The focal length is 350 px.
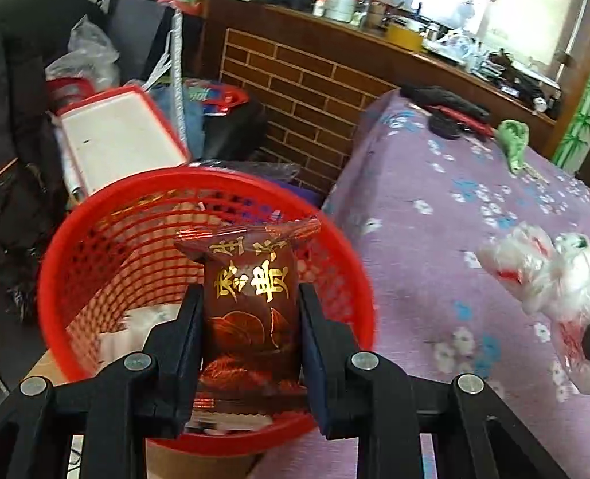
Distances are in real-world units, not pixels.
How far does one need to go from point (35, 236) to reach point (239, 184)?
529 millimetres

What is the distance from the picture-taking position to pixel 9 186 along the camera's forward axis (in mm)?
479

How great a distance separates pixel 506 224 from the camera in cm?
42.6

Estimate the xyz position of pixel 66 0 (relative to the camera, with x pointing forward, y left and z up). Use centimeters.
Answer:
(69.5, 66.2, 69.8)

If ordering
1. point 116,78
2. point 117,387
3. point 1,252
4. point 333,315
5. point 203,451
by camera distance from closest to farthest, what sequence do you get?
1. point 117,387
2. point 203,451
3. point 333,315
4. point 1,252
5. point 116,78

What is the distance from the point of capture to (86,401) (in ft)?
0.216

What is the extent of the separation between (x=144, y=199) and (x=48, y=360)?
0.686 ft

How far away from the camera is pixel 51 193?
56.4cm

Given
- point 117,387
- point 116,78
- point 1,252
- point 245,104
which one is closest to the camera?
point 117,387

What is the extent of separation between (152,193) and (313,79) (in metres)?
0.864

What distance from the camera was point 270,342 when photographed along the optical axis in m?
0.100

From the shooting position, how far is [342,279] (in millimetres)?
251

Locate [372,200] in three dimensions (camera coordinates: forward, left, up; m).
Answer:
(0.386, -0.087, 0.042)

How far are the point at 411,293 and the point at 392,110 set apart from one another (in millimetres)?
456

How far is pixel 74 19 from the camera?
721 millimetres

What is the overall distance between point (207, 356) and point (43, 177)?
66.1 centimetres

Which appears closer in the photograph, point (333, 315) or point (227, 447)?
point (227, 447)

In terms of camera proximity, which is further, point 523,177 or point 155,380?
point 523,177

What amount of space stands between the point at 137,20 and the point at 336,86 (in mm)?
618

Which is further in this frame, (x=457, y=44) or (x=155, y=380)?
(x=457, y=44)

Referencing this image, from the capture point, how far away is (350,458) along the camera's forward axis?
0.572 ft

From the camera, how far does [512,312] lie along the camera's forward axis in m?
0.304

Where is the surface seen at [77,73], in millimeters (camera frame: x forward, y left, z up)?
(711, 558, 424)
